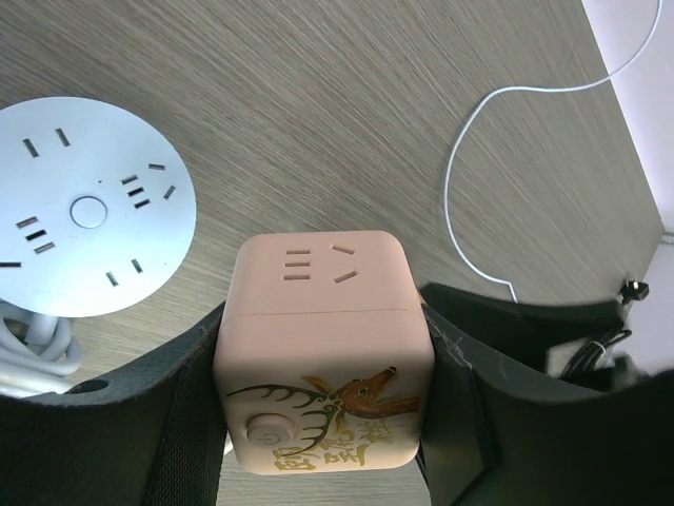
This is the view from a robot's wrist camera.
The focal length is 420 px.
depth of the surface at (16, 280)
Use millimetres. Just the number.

174

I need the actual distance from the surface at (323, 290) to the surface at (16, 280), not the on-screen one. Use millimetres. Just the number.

146

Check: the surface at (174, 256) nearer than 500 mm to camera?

Yes

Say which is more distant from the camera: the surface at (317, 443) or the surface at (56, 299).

surface at (56, 299)

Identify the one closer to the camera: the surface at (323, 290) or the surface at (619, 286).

surface at (323, 290)

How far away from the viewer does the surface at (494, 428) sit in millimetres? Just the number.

66

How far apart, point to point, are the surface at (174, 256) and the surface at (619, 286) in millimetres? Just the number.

801

